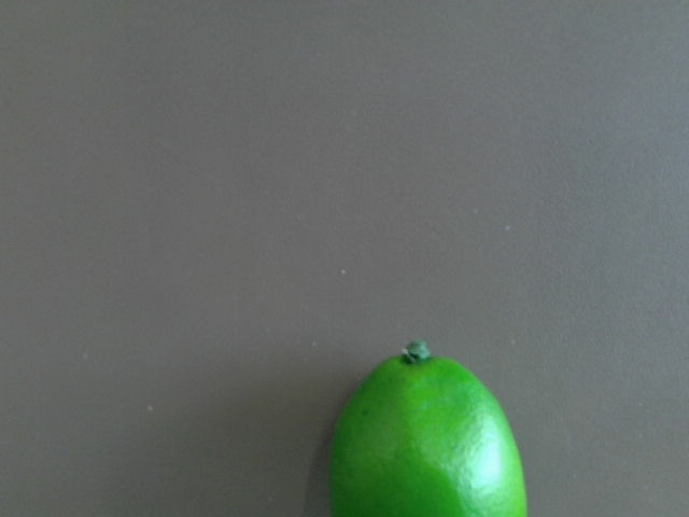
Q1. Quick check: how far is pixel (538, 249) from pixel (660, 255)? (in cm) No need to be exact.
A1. Roughly 4 cm in a straight line.

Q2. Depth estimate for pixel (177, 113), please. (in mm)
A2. Its depth is about 159 mm.

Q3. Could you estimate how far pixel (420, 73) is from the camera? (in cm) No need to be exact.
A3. It's roughly 15 cm from the lens.

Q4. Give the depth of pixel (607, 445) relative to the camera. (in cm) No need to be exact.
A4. 16 cm or so.

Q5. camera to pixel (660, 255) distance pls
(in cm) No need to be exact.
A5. Approximately 16 cm.

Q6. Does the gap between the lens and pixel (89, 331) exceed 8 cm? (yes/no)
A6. Yes

